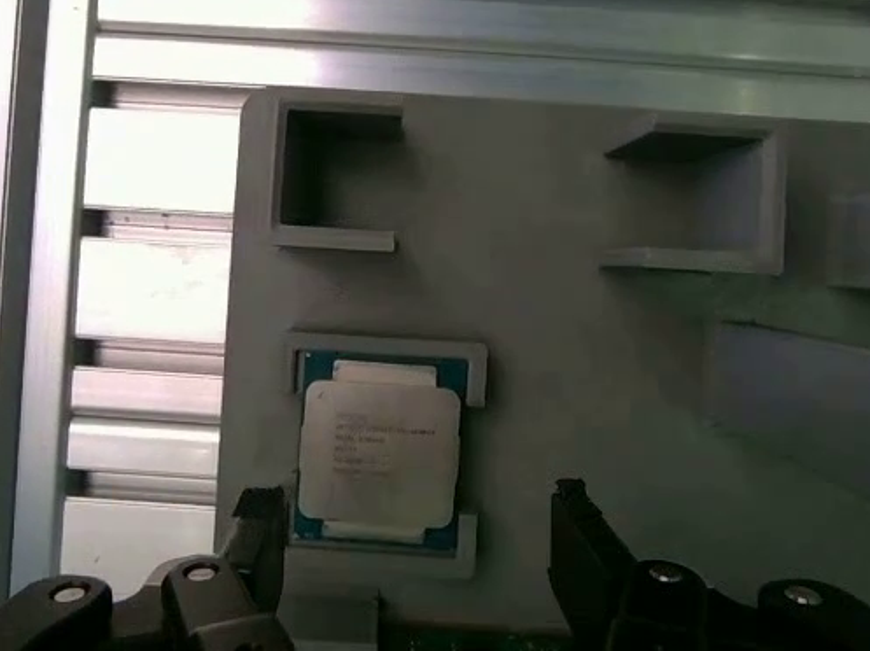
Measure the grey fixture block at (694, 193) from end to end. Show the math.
Physical size ≈ 3.8 cm
Edges: (691, 270), (698, 116)
Apparent size = √((698 − 691)² + (270 − 116)²) = 154 px
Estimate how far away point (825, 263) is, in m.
0.205
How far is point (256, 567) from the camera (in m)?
0.113
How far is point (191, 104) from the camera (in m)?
0.216
